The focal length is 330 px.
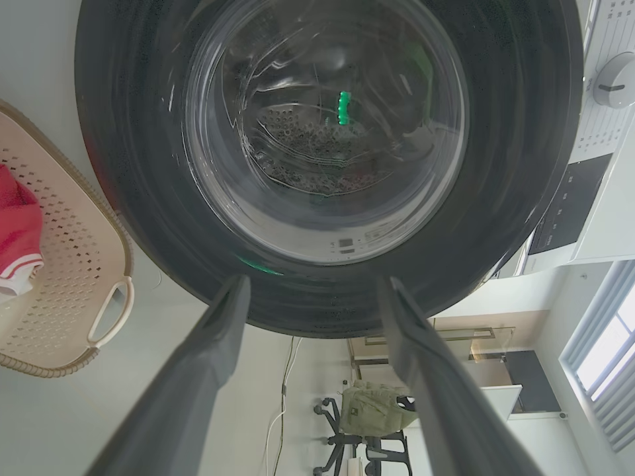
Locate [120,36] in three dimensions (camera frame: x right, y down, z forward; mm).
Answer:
(-174, -179, 275)

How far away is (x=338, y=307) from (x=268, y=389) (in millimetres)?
1136

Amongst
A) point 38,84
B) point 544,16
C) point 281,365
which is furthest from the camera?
point 281,365

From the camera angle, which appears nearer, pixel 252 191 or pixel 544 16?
pixel 544 16

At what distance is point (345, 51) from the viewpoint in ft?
1.09

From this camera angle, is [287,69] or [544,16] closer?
[544,16]

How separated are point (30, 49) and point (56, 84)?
38mm

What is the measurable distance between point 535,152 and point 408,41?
0.16 m

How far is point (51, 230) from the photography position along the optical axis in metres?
0.42

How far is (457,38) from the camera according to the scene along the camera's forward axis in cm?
28.6

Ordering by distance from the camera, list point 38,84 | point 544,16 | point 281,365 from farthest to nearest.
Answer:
point 281,365 → point 38,84 → point 544,16

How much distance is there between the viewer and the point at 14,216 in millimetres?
325

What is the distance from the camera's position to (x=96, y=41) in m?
0.27

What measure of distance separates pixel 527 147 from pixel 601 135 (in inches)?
3.97

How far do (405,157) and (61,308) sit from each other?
0.47 m

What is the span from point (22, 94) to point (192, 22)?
0.735 ft

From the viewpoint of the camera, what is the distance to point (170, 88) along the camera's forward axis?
1.032 ft

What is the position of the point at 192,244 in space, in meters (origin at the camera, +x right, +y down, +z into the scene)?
(-0.145, 0.008, 0.379)

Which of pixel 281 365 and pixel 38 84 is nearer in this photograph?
pixel 38 84

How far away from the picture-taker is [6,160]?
34.3 centimetres

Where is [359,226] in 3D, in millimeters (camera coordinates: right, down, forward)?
(54, -14, 411)

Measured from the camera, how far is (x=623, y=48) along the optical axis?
27.2 cm

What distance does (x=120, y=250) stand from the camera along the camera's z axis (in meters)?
0.44
